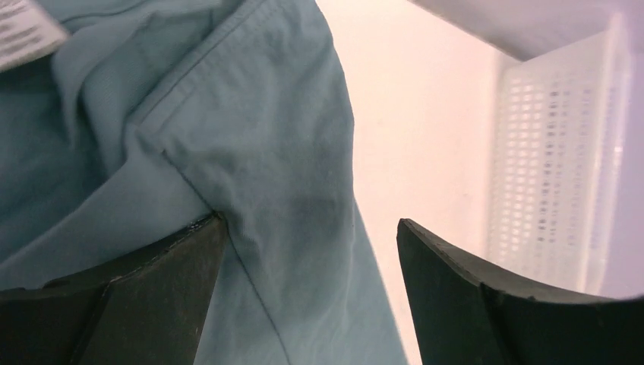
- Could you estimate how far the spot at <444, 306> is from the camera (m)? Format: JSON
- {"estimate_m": 0.091}
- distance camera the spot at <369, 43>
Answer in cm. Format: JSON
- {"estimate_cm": 20.5}
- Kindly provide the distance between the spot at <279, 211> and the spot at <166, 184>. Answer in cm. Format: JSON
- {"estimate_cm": 5.2}
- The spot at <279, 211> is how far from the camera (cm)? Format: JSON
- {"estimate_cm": 15.6}
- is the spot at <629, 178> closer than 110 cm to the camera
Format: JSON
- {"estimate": true}
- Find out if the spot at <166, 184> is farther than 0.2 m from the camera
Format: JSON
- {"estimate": false}
